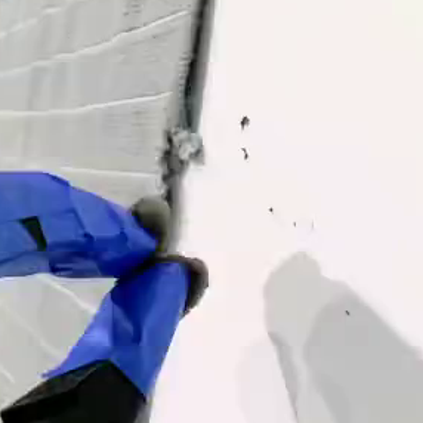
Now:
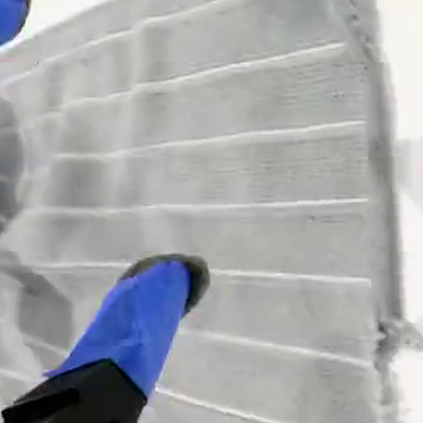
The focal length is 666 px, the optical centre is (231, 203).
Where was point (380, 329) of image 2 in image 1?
[167, 140]
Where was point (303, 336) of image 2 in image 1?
[128, 169]
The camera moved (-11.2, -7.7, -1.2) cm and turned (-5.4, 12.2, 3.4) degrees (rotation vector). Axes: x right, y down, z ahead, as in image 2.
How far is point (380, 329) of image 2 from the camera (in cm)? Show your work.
In image 1: (167, 140)
Lens distortion: small
With the camera's turn undone = (167, 140) rotated by (5.4, -12.2, -3.4) degrees = (11, 80)
Parallax in x = 11 - 380 = -369 px
Pixels from centre = 11 - 231 = -220 px
Depth = (focal length * move right - pixels from centre * move ahead) / parallax = (666 * (-11.2) - (-220) * (-1.2)) / (-369) = (-7459.2 - 264) / (-369) = -7723.2 / (-369) = 20.9 cm
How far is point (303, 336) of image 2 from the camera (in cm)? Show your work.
In image 1: (128, 169)
Lens distortion: small
With the camera's turn undone = (128, 169) rotated by (5.4, -12.2, -3.4) degrees = (-30, 112)
Parallax in x = -30 - 303 = -333 px
Pixels from centre = -30 - 231 = -261 px
Depth = (focal length * move right - pixels from centre * move ahead) / parallax = (666 * (-11.2) - (-261) * (-1.2)) / (-333) = (-7459.2 - 313.2) / (-333) = -7772.4 / (-333) = 23.3 cm
